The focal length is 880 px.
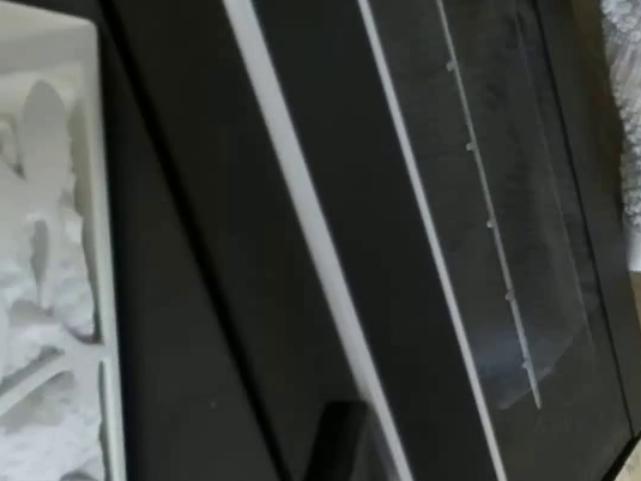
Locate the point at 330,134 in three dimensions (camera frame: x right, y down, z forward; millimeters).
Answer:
(2, -17, 143)

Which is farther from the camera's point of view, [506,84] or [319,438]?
[506,84]

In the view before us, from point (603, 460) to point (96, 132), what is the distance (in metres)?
0.204

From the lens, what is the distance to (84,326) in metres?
0.174

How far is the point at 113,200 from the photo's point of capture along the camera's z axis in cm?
17.1

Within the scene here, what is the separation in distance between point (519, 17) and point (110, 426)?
171 millimetres

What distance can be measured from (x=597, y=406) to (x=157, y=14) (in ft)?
0.662

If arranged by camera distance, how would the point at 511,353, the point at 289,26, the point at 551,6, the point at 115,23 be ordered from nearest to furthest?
1. the point at 289,26
2. the point at 115,23
3. the point at 511,353
4. the point at 551,6

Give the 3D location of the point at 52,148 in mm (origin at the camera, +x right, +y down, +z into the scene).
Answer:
(-45, -15, 159)

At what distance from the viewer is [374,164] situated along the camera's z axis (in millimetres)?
148

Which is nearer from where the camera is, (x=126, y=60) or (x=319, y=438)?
(x=319, y=438)

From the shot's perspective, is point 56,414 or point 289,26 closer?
point 289,26

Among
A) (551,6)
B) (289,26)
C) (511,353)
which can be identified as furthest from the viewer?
(551,6)

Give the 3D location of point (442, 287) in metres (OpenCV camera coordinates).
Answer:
(0.022, 0.008, 0.157)

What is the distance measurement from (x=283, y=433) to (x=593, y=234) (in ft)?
0.545

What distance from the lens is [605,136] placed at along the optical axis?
1.027 feet

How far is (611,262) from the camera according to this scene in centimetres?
30.3

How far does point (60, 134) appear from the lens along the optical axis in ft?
0.523

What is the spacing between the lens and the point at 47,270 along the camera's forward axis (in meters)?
0.163

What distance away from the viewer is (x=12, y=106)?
151 millimetres

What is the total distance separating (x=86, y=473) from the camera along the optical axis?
0.185 metres

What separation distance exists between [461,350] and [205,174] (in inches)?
2.19
